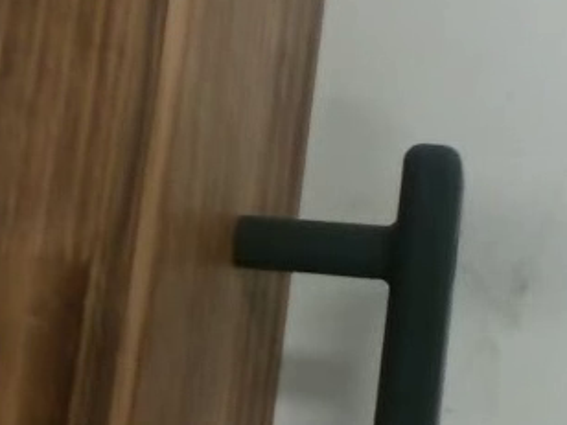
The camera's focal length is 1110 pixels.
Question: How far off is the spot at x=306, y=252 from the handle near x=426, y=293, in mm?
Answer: My estimate is 31 mm.

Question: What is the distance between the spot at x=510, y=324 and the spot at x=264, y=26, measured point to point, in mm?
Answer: Close to 117 mm.

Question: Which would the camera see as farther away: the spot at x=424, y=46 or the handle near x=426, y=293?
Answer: The spot at x=424, y=46 sits farther back.

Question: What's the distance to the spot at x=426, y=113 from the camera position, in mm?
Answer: 353 mm or so.

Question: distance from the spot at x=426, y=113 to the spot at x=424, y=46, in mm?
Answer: I'd say 22 mm.

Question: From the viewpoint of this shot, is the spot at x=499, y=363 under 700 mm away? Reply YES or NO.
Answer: YES

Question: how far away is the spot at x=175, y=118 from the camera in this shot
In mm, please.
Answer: Looks like 240 mm.

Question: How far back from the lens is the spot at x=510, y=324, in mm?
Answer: Close to 332 mm.

